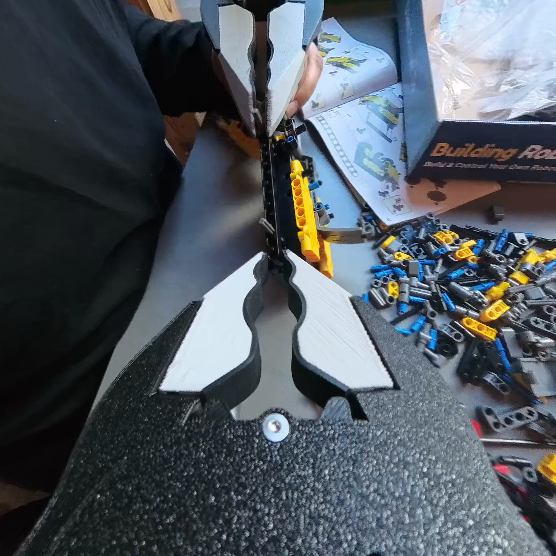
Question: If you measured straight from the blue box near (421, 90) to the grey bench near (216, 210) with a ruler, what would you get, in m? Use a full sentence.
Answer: Measured in 3D, the distance from the blue box near (421, 90) to the grey bench near (216, 210) is 0.230 m.

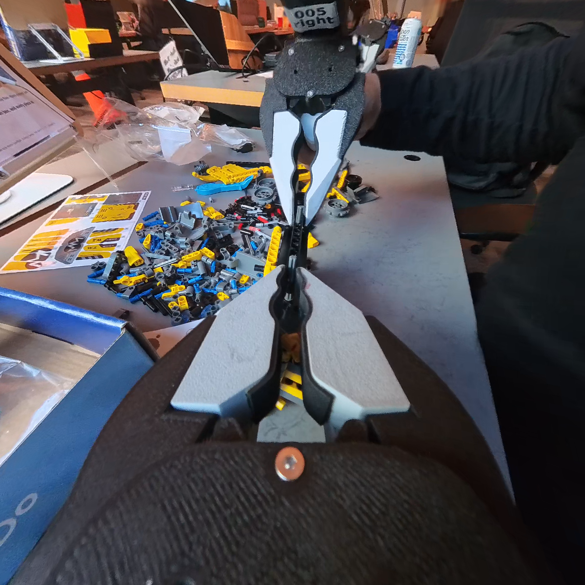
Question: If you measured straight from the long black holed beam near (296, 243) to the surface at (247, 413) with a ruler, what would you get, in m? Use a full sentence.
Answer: Measured in 3D, the distance from the long black holed beam near (296, 243) to the surface at (247, 413) is 0.143 m.

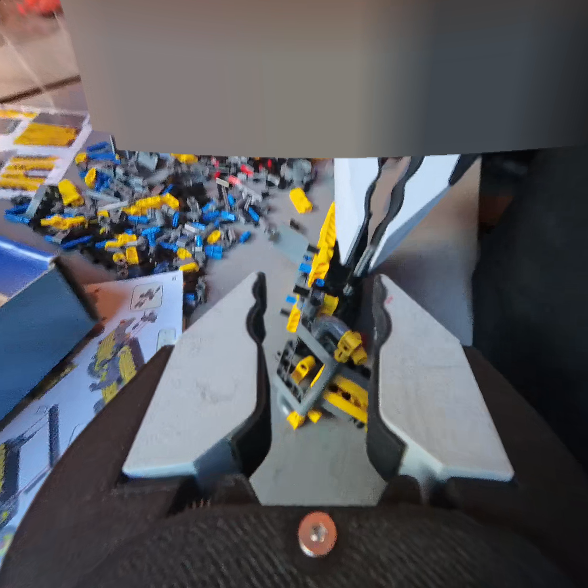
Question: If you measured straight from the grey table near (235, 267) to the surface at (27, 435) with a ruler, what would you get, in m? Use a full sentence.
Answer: Measured in 3D, the distance from the grey table near (235, 267) to the surface at (27, 435) is 0.168 m.

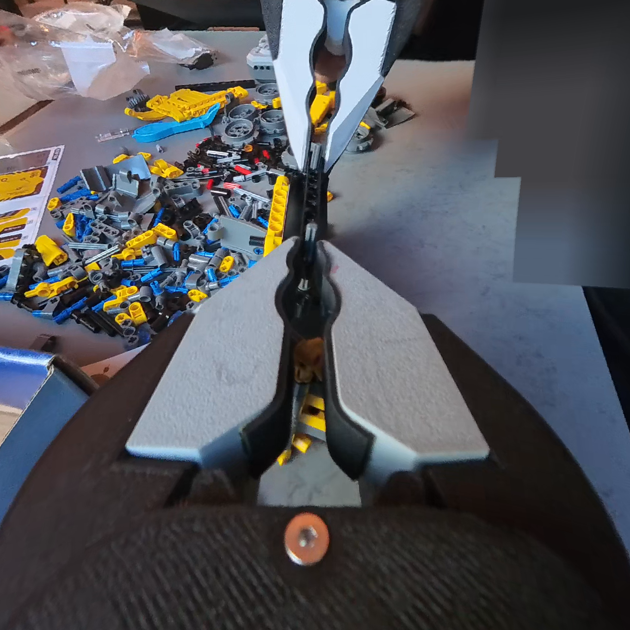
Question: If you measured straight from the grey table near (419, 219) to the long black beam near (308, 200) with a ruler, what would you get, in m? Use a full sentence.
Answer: Measured in 3D, the distance from the grey table near (419, 219) to the long black beam near (308, 200) is 0.137 m.

